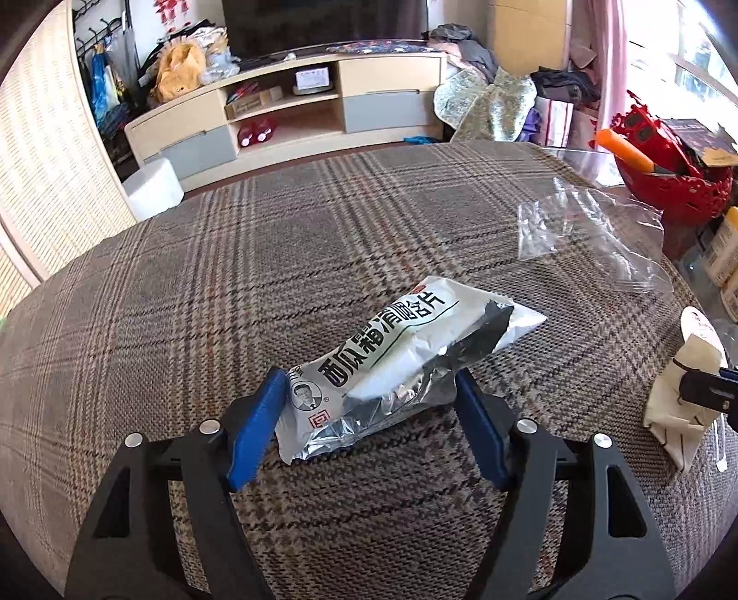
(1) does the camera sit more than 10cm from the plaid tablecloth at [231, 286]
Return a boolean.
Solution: True
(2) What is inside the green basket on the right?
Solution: The basket is red, not green; it holds an orange object, among other things.
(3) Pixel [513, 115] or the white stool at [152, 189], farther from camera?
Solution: Pixel [513, 115].
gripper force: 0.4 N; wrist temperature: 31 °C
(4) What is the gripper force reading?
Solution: 0.4 N
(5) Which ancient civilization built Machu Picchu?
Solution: The Inca built Machu Picchu in the 15th century.
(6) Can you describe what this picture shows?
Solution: A black and blue gripper is positioned around a silver packet with Chinese writing on a plaid cloth, with a cluttered room behind it.
